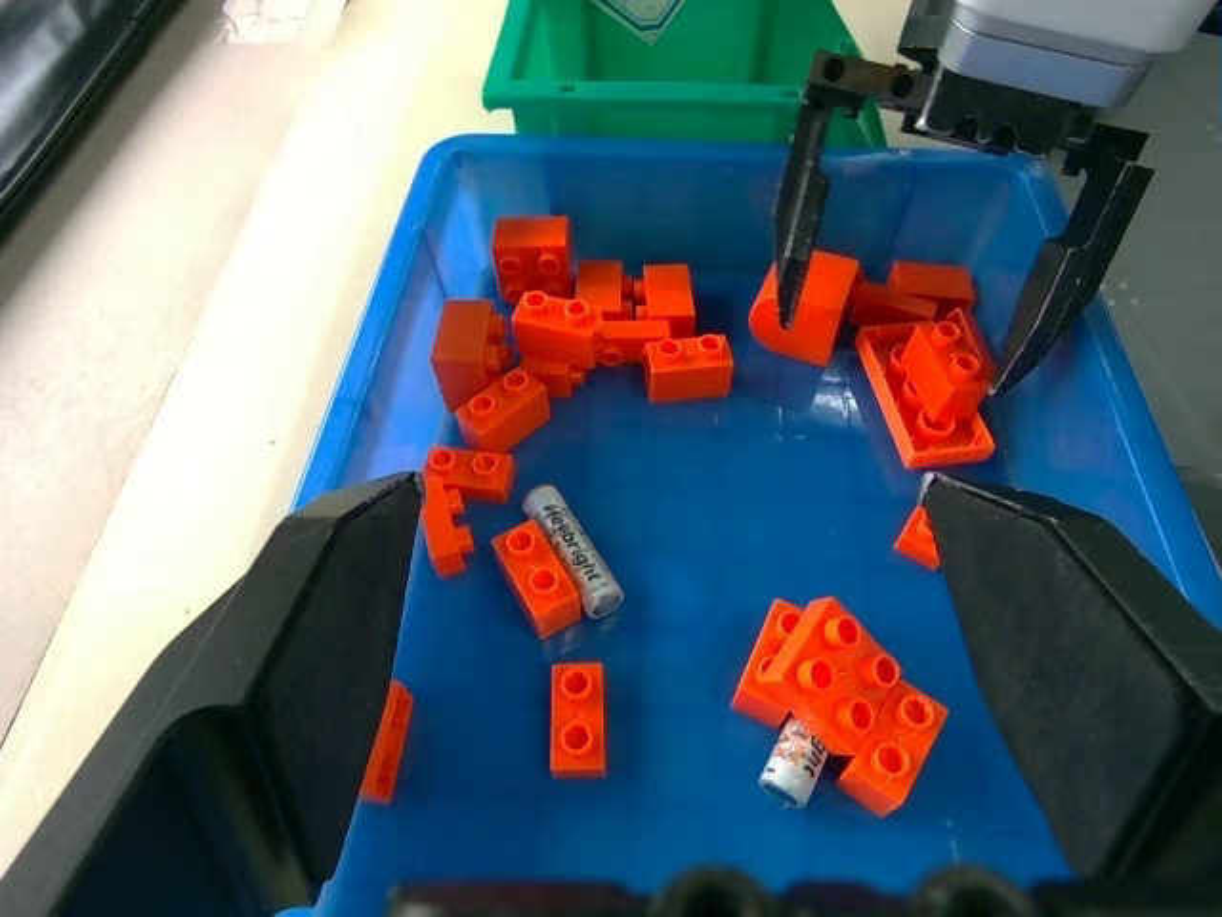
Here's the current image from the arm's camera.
Input: Which has more distance from the camera: the orange brick near (579, 692) or the larger orange block near (833, 276)? Tell me briefly.
Output: The larger orange block, it's more distant.
Input: Could you tell me whether the orange brick near (579, 692) would fit into a gap 1 in wide?
Output: Yes.
Input: Give me the depth of the battery near (545, 505). Measure in inches. Tell me briefly.
Output: Its depth is about 9.6 in.
Input: How long is the orange brick near (579, 692) (inches)? Tell me briefly.
Output: close to 1.2 in
Input: Distance from the battery near (545, 505) to the orange brick near (579, 692) (inches)? Tell me briefly.
Output: About 2.4 in apart.
